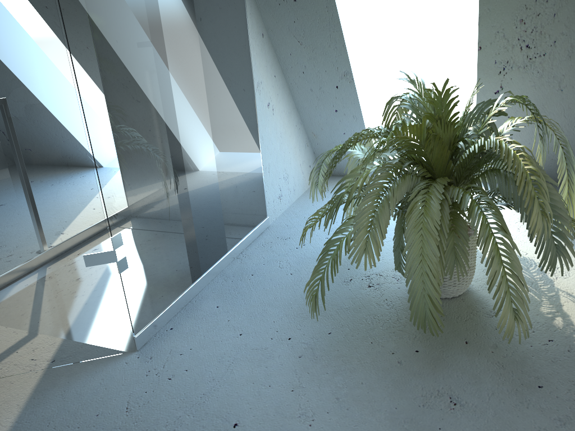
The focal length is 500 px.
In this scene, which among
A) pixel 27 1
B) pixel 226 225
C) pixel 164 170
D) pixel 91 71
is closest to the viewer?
pixel 27 1

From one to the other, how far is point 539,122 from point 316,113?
1599 millimetres

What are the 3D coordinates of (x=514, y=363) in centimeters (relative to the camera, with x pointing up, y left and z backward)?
(-49, -74, -163)

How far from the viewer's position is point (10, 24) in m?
1.42

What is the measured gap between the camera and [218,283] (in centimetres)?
231

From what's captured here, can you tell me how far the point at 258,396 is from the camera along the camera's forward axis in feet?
5.21

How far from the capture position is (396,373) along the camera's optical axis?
64.4 inches

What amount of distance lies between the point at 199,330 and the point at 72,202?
695mm

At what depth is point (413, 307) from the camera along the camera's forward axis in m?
1.65

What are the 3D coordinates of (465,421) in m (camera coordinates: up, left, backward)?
(-0.59, -0.51, -1.42)

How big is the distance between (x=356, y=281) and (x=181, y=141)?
3.19 feet

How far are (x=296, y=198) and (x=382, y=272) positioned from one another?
1.16 m

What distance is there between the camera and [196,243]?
221 cm

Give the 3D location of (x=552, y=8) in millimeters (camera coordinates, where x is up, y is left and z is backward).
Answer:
(917, -1175, -2206)

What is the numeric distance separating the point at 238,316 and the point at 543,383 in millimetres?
1112

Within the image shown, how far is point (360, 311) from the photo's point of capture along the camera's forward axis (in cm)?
200

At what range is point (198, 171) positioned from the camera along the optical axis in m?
2.18

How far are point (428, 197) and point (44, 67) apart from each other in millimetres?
1269

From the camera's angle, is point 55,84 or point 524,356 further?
point 524,356

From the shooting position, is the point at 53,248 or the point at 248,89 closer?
the point at 53,248

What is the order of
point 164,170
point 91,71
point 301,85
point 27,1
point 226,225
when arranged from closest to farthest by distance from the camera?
point 27,1 < point 91,71 < point 164,170 < point 226,225 < point 301,85

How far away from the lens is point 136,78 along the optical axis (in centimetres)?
177
